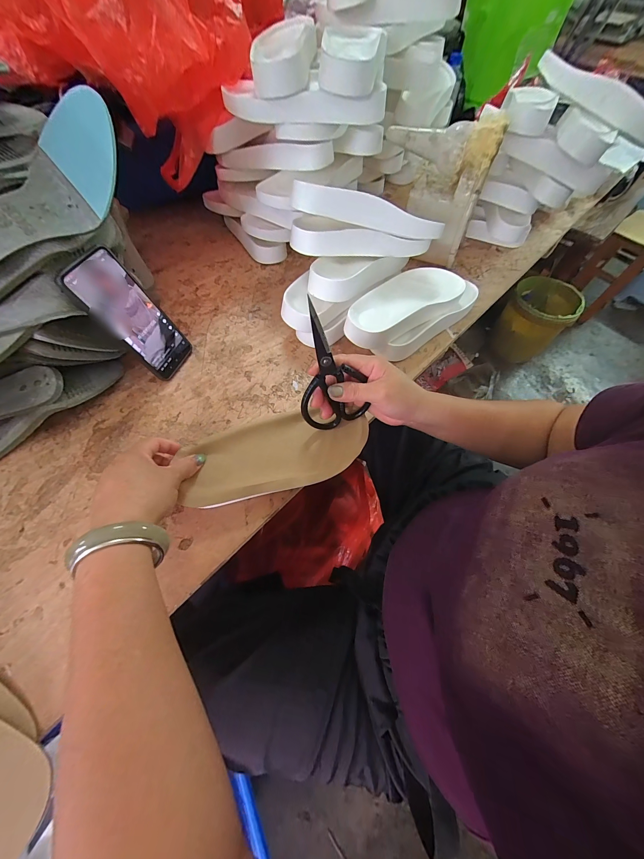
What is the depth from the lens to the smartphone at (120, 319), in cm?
39.1
